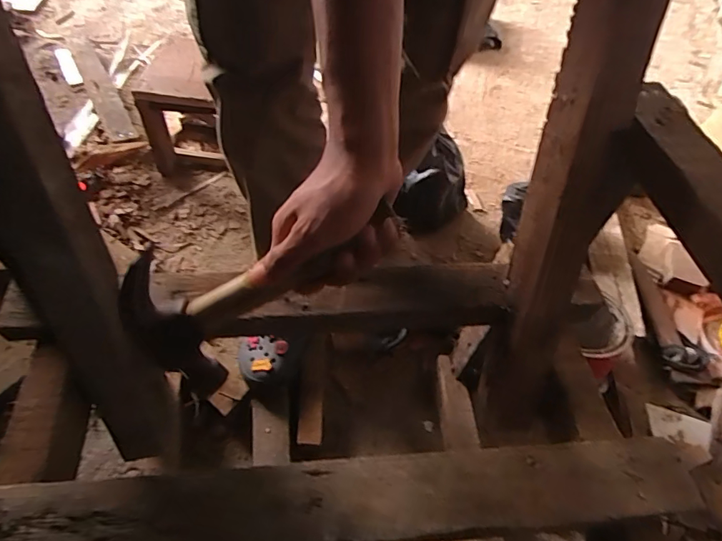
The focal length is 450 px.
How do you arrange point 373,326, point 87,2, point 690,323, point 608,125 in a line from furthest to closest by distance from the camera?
point 87,2 → point 690,323 → point 373,326 → point 608,125

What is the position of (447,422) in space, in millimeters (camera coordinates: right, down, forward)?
(135, 241, 708)

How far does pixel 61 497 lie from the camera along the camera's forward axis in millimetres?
312

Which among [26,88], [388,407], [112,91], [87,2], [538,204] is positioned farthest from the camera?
[87,2]

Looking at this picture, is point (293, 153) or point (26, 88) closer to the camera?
point (26, 88)

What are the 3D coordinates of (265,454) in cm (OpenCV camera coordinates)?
(-14.0, 26.9, 63.9)

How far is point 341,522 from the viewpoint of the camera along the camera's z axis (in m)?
0.320

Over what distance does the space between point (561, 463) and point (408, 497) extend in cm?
13.2

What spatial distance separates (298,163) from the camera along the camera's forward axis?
0.520 meters

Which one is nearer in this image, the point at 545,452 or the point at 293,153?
the point at 545,452

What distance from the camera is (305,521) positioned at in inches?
12.33

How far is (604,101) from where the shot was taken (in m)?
0.340

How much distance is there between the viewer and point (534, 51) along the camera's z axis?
1.619 metres

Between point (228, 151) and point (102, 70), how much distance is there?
101.9 cm

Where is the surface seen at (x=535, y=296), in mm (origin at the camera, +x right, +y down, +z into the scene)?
(154, 24, 405)

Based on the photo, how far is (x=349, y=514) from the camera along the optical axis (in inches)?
12.79

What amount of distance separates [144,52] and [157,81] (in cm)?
59.6

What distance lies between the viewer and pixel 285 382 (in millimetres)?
700

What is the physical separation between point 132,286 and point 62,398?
132 millimetres

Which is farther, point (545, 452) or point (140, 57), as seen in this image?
point (140, 57)

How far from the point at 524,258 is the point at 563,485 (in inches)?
7.63

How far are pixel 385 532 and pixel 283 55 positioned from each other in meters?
0.427

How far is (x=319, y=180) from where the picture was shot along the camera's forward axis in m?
0.302
